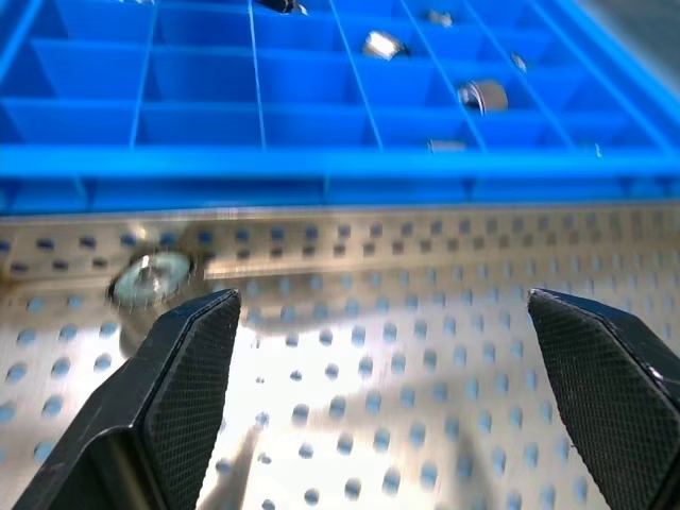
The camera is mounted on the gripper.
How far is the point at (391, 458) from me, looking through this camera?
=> Measured from the camera, the point at (391, 458) is 15.9 cm away.
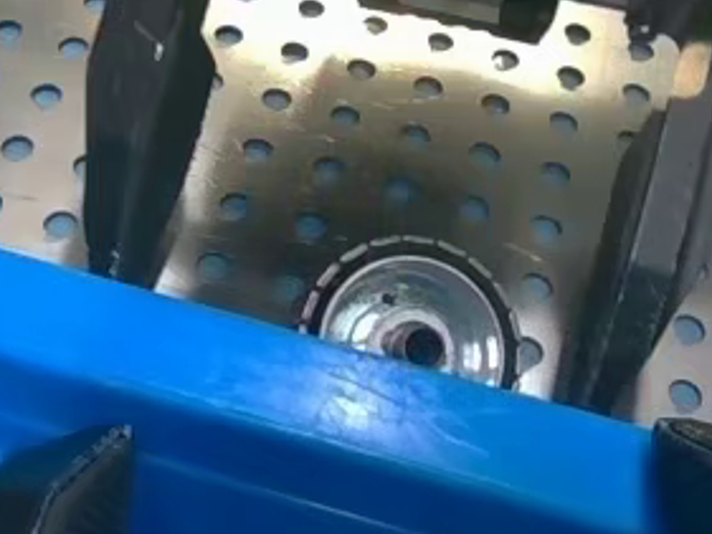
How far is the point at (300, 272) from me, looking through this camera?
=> Measured from the camera, the point at (300, 272) is 19.2 cm away.
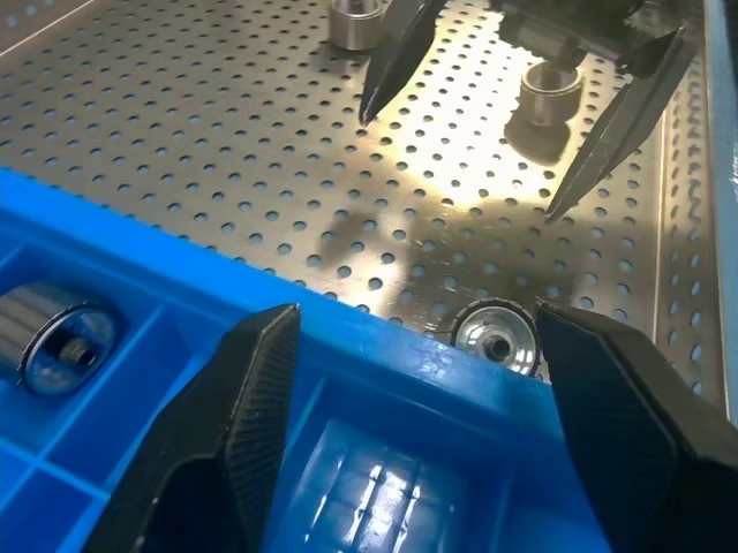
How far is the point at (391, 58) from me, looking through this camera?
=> Measured from the camera, the point at (391, 58) is 16.8 cm away.
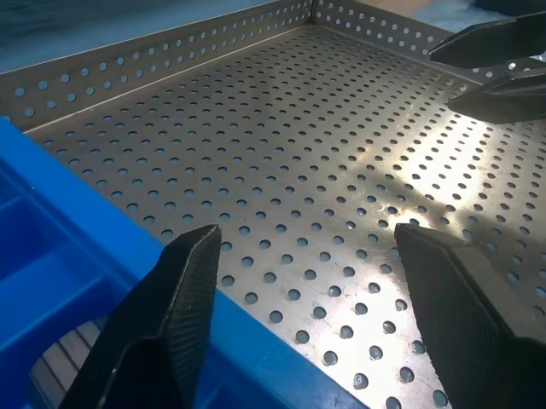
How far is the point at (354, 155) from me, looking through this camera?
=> Measured from the camera, the point at (354, 155) is 26.0 cm away.
